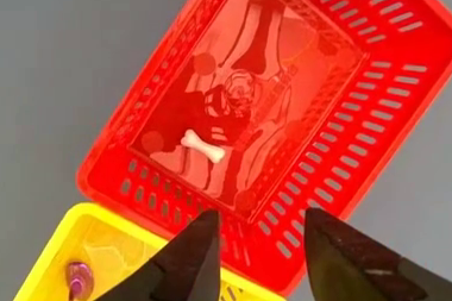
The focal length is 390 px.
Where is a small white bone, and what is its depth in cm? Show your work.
Position in the image: (202, 148)
Opposite edges: (184, 136), (222, 158)
Apparent size = sqrt((222 - 184)^2 + (158 - 136)^2) = 44 px
True size: about 2.4 cm
Depth = focal length * true size / apparent size = 390 * 2.4 / 44 = 21.3 cm
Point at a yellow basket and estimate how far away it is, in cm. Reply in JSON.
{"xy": [112, 254], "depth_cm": 21.9}
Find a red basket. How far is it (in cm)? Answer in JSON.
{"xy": [278, 108], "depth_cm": 22.0}
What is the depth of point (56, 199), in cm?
20.9
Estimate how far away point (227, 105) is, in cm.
21.3
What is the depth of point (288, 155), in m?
0.227
